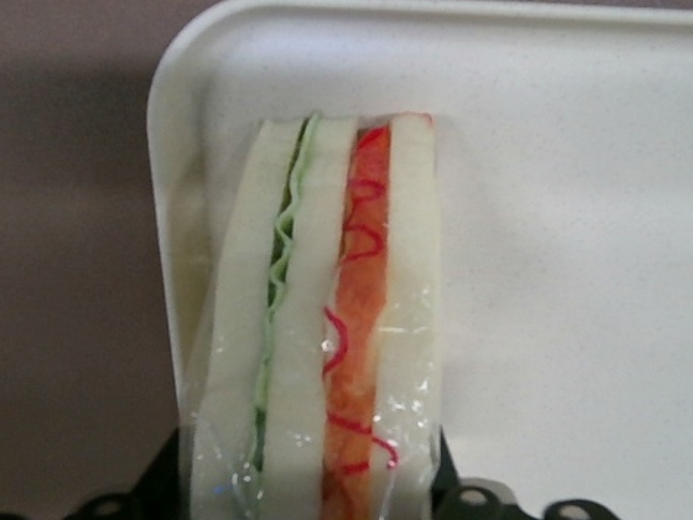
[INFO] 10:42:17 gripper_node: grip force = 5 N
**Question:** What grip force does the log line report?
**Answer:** 5 N

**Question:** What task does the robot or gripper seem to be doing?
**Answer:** Handling a wrapped sandwich at a tray

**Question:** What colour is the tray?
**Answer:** The tray is white.

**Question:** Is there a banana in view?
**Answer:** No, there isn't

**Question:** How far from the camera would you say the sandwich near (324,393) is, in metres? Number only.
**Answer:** 0.116

